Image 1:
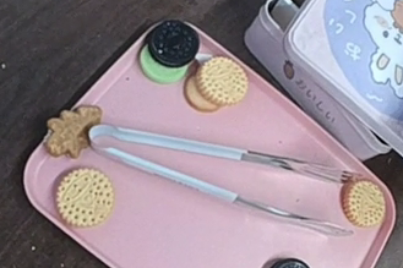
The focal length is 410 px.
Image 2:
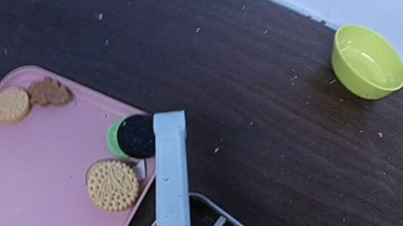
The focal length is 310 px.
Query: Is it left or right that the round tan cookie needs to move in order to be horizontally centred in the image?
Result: right
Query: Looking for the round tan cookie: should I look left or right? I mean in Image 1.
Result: left
